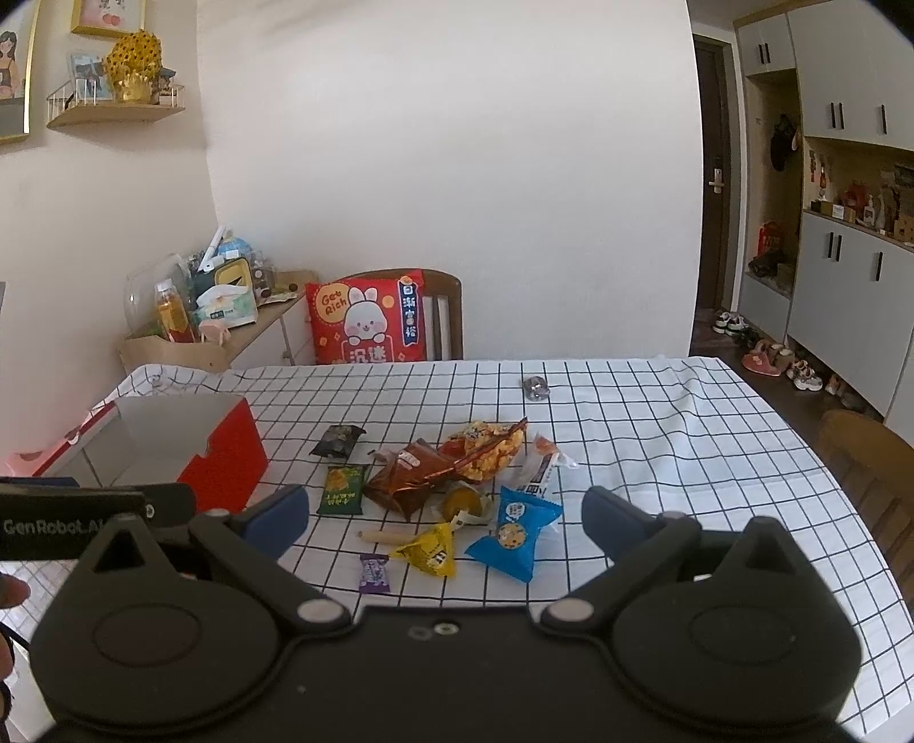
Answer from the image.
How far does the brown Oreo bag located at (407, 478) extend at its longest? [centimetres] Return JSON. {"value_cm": 8.6}
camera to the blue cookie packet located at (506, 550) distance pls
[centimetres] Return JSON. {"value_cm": 35.9}
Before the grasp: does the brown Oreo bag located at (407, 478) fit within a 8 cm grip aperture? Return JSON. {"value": true}
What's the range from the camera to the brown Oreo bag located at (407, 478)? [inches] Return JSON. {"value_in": 17.1}
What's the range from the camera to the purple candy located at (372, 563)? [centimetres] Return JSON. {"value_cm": 37.5}
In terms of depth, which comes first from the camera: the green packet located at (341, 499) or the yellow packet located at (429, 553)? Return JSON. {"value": "yellow packet"}
